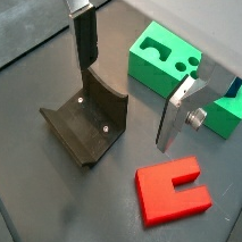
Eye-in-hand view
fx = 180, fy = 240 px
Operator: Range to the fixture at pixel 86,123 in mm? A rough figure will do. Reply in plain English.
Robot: About 339 millimeters.
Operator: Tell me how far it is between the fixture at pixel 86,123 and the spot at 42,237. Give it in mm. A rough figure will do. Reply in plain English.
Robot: Close to 161 millimeters.
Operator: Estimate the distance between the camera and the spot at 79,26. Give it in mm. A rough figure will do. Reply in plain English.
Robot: That's 153 millimeters.
